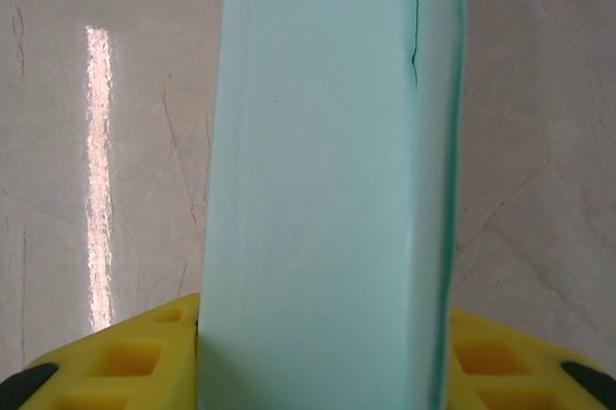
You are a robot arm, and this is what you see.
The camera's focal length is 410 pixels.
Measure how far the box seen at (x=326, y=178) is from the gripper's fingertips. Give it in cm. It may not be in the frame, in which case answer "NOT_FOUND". 4.1cm
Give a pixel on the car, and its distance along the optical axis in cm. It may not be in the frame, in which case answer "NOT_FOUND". NOT_FOUND
